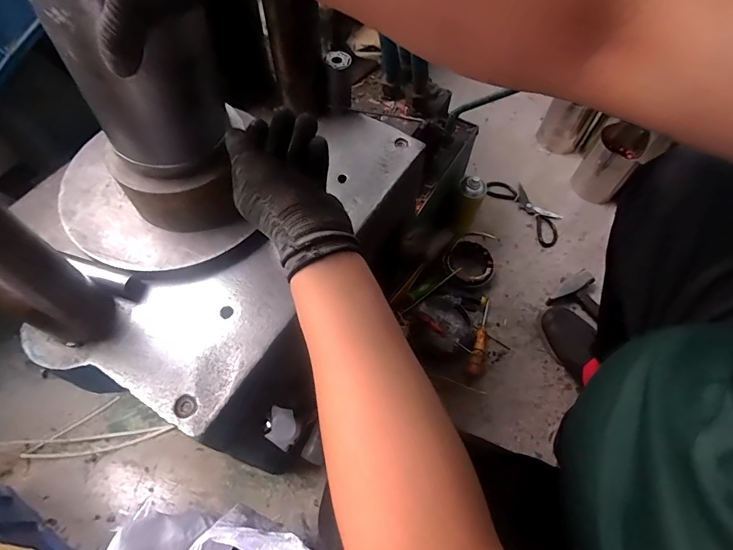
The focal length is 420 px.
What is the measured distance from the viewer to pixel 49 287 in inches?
15.01

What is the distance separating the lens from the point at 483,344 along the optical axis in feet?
2.908

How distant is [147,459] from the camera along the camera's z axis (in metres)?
0.783

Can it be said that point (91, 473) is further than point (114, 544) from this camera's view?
Yes

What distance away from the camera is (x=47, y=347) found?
1.412ft

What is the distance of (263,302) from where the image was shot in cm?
46.4

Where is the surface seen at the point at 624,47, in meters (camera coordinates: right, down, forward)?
(0.148, -0.131, 0.242)

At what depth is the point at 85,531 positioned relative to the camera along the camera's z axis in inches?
28.64

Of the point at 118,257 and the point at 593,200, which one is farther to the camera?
the point at 593,200

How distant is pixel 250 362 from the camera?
42.7 centimetres

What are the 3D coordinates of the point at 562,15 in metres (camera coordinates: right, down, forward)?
(0.114, -0.151, 0.246)

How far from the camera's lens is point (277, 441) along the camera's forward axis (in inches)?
26.98

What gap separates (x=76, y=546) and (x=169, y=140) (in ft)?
2.387

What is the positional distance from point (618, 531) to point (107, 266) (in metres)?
0.525

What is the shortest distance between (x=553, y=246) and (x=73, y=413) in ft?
3.617

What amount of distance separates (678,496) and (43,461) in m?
0.954

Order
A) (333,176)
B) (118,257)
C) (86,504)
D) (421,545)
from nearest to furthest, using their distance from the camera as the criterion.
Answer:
(421,545) < (118,257) < (333,176) < (86,504)

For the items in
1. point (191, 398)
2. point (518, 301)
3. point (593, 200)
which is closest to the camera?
point (191, 398)

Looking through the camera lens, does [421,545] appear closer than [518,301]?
Yes

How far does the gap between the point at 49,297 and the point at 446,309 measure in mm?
699

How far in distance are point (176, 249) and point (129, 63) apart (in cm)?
21.5

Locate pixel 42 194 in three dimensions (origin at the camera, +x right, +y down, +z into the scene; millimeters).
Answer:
(-409, -101, 531)

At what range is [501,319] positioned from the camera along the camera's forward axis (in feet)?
3.056
